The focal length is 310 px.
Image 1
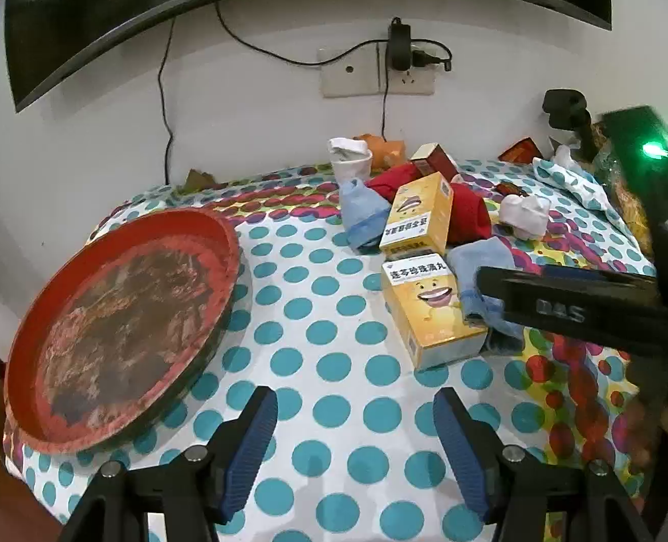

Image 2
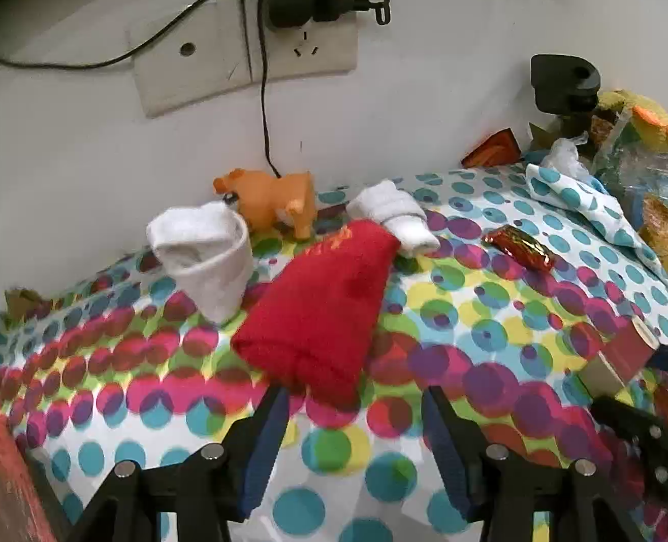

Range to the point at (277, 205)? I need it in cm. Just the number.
21.9
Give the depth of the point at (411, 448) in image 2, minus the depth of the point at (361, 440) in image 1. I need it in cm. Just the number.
-4.1
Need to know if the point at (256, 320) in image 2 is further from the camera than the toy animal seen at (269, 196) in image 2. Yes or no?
no
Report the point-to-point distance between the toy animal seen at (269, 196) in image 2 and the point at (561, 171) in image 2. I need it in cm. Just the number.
29.8
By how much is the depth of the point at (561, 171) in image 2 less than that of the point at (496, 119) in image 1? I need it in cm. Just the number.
17.8
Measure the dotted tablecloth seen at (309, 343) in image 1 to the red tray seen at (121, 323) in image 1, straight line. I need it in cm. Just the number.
21.1
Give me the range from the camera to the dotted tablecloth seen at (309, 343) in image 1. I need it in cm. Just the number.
23.1
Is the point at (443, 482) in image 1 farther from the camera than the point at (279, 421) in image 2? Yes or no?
yes
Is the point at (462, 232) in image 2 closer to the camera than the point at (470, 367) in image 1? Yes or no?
no
